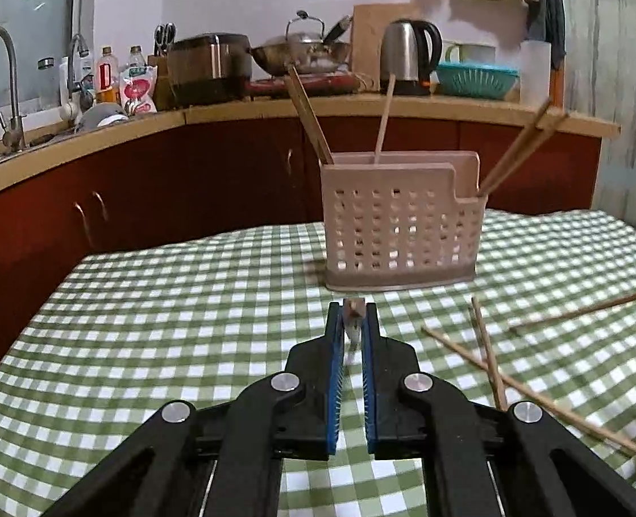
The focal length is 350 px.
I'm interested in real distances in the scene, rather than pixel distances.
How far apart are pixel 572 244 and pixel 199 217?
0.96 m

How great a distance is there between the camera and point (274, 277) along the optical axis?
44.3 cm

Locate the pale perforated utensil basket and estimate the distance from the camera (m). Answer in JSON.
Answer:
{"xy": [399, 230], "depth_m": 0.364}

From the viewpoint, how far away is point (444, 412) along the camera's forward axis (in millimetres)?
64

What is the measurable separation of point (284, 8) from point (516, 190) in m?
1.13

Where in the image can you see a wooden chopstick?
(353, 308)

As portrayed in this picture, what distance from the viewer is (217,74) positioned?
3.113 feet

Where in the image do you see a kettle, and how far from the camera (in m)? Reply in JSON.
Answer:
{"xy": [408, 57], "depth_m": 0.829}

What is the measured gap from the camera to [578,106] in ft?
3.82

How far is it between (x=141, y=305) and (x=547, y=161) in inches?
33.14

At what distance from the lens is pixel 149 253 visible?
511 millimetres

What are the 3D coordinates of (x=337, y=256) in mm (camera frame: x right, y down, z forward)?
(22, -2, 387)

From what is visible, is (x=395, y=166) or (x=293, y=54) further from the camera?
(x=293, y=54)

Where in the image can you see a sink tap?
[14, 88]

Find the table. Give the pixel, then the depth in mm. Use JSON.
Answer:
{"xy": [154, 327], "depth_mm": 355}

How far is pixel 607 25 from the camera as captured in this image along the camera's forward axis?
0.92m

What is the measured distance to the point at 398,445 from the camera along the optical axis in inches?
2.47

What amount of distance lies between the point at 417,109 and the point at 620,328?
0.60 meters

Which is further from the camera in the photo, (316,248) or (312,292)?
(316,248)

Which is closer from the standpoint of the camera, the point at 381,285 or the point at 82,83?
the point at 381,285

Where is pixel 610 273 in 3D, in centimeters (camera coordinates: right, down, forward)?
(41.2, 3.2, 37.0)

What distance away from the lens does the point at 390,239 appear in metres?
0.37
